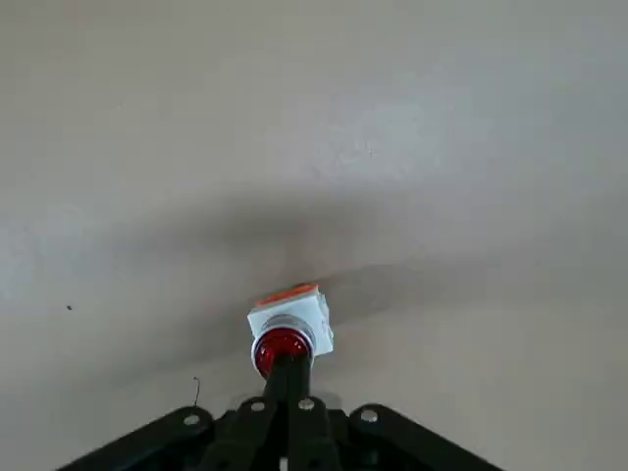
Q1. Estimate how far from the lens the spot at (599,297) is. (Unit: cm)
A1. 22.8 cm

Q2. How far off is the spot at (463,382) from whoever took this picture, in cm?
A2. 23.8 cm

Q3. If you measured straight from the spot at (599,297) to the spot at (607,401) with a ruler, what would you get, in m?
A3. 0.068 m

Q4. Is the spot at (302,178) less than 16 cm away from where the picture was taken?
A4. No

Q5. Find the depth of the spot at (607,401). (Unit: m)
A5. 0.237 m

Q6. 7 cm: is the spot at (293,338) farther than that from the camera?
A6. Yes

